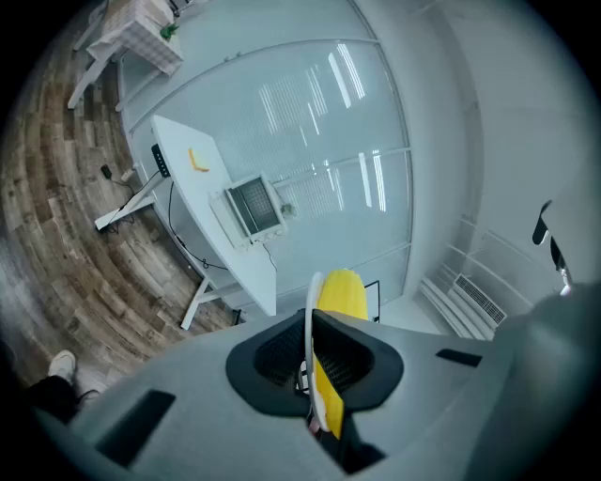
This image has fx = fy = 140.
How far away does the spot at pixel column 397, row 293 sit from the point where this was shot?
Approximately 1954 mm
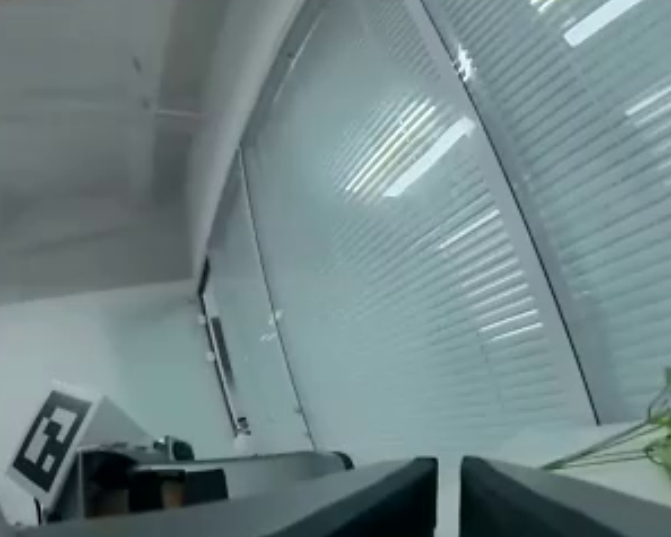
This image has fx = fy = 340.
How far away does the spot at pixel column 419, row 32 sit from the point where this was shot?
Approximately 611 mm
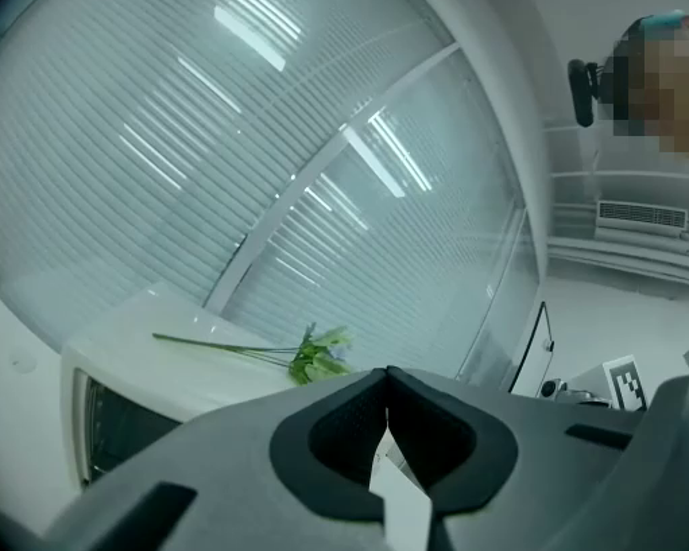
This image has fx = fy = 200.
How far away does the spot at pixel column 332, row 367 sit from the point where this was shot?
Approximately 308 mm
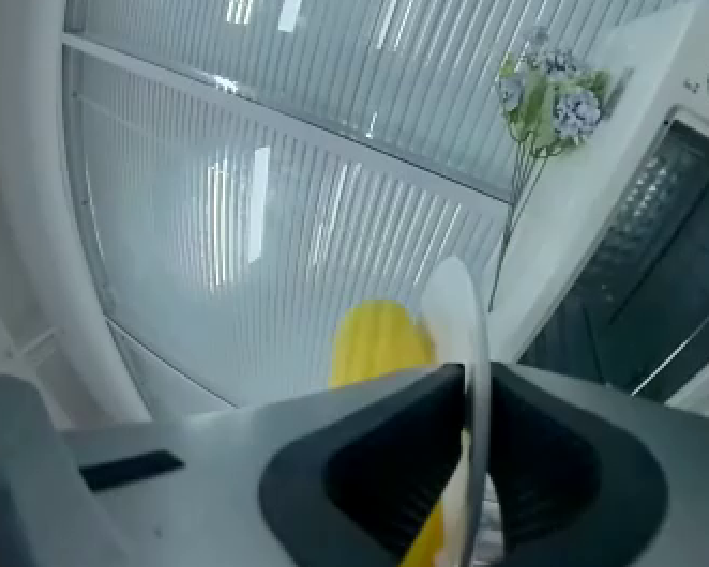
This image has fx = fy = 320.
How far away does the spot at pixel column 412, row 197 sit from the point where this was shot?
Approximately 534 mm
